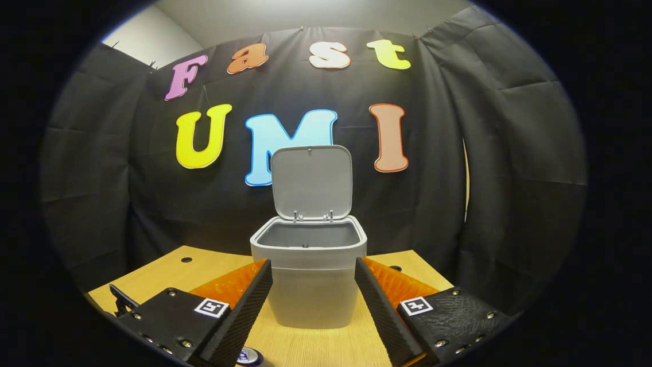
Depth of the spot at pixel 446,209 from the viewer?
650 mm, roughly.
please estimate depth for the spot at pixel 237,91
620 mm, roughly.
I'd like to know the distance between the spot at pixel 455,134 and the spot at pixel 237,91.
It comes to 945 mm.
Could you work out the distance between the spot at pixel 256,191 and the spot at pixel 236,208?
Roughly 120 mm in a straight line.
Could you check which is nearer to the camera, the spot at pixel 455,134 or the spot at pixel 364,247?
Looks like the spot at pixel 364,247.
